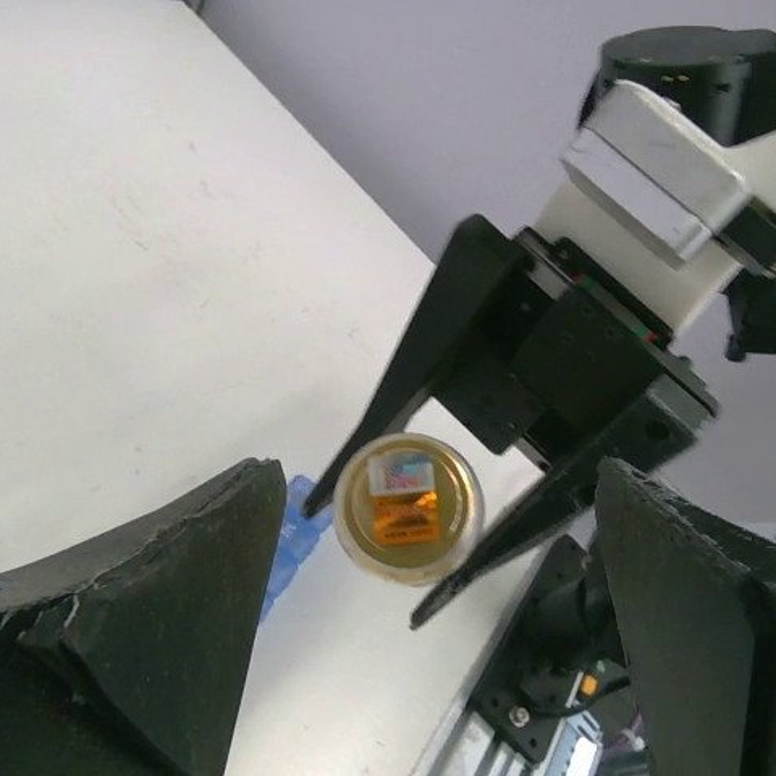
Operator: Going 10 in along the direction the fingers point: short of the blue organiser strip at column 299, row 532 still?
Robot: no
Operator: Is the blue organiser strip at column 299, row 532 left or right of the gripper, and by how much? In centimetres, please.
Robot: I'd say 9.1 cm left.
